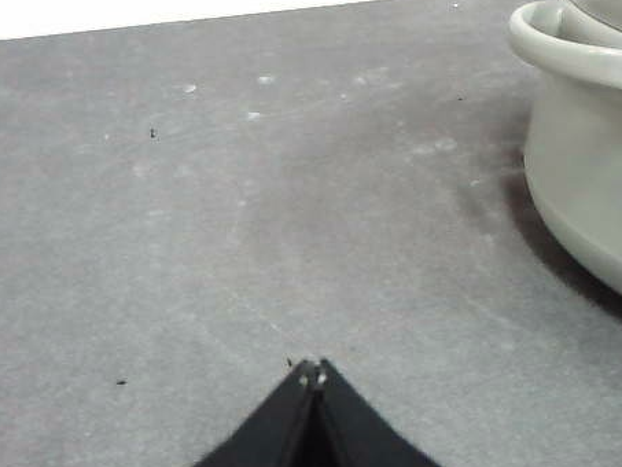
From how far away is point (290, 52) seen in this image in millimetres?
593

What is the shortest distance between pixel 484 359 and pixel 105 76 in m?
0.450

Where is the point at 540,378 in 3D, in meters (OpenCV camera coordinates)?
(0.092, 0.058, 0.250)

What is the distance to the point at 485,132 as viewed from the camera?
43.2 centimetres

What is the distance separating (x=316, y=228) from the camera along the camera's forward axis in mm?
348

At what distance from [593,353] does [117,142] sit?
344 millimetres

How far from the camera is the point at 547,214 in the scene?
0.296 meters

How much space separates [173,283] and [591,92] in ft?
0.681

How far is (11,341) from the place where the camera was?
287mm

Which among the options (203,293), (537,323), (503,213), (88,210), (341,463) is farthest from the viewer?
(88,210)

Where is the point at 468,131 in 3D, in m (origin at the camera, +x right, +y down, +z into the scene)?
(0.110, -0.071, 0.436)

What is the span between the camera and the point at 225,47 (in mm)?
617

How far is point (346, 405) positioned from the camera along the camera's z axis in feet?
0.349

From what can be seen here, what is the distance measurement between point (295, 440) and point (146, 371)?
184 mm

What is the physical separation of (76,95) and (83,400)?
1.162 ft

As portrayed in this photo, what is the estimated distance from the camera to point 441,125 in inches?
17.51

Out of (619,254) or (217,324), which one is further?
(217,324)

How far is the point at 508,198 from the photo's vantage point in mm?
362

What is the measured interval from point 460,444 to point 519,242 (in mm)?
134

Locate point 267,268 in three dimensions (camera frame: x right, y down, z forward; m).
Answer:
(-0.023, 0.018, 0.321)

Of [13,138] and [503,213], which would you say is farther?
[13,138]

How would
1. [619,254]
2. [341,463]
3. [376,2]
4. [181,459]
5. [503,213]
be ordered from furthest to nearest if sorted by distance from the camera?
[376,2]
[503,213]
[619,254]
[181,459]
[341,463]

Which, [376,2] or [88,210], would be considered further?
[376,2]
